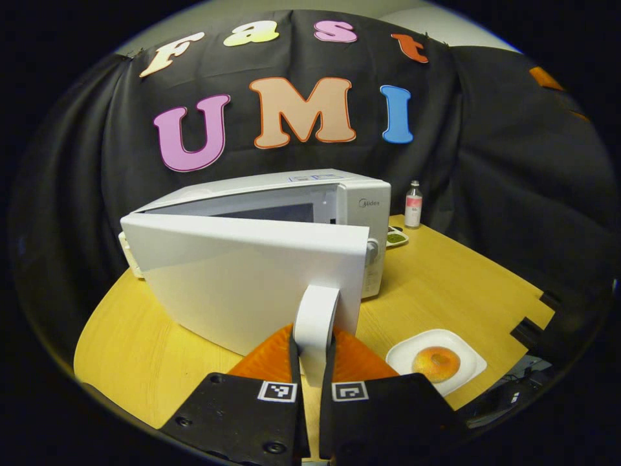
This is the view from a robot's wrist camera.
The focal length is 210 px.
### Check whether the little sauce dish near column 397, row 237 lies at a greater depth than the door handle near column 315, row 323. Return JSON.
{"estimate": true}

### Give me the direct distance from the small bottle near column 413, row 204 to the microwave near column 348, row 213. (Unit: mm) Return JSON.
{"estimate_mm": 456}

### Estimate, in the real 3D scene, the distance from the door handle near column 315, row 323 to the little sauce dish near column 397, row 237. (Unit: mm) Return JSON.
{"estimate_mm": 551}

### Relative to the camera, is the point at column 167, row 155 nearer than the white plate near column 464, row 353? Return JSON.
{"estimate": false}

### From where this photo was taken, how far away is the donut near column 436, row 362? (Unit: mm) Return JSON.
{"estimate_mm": 204}

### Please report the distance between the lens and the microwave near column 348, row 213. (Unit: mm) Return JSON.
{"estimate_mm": 281}

